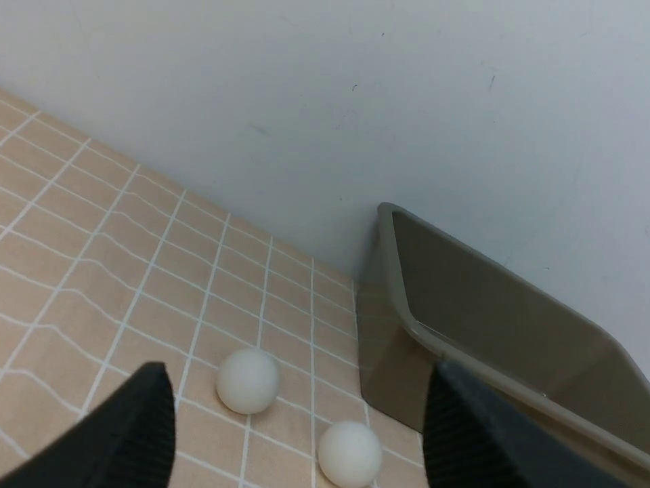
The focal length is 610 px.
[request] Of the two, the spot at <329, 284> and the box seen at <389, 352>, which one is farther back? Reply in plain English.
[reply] The spot at <329, 284> is further away.
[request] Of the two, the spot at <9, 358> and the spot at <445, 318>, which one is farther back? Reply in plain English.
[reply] The spot at <445, 318> is further away.
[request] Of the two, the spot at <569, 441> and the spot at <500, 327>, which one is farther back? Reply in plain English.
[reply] The spot at <500, 327> is further away.
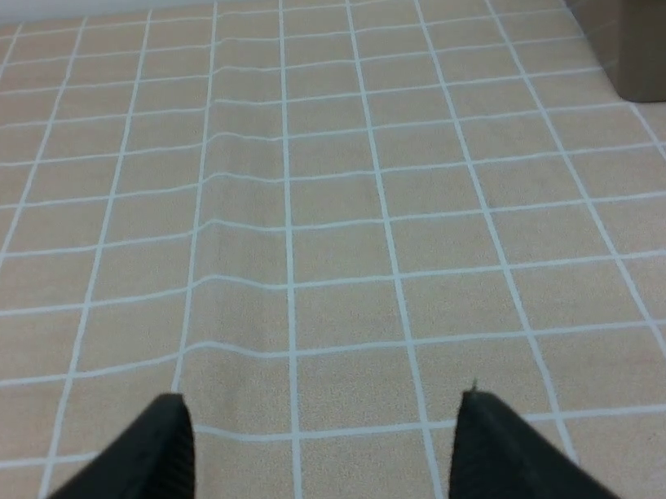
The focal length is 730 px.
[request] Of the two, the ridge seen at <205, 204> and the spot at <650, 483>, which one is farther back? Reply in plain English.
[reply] The ridge seen at <205, 204> is further away.
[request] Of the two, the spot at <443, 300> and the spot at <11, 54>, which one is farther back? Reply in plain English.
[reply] The spot at <11, 54> is further away.
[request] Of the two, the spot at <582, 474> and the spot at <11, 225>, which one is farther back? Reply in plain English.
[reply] The spot at <11, 225> is further away.
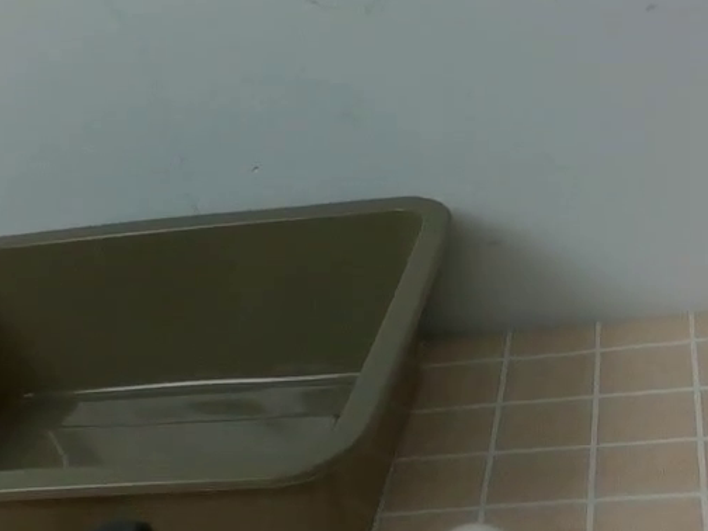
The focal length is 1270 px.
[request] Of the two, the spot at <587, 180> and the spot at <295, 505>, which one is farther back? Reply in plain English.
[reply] The spot at <587, 180> is further away.
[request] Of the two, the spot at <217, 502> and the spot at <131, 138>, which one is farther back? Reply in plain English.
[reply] The spot at <131, 138> is further away.
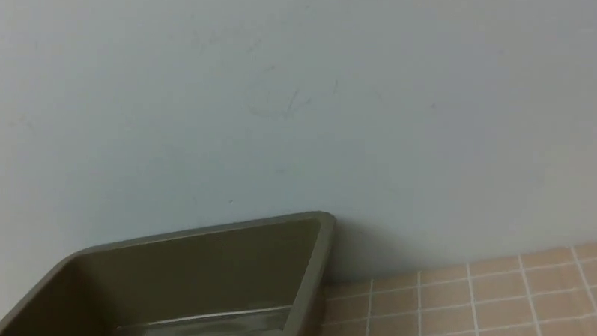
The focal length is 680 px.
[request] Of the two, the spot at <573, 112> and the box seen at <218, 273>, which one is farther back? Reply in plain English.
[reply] The box seen at <218, 273> is further away.
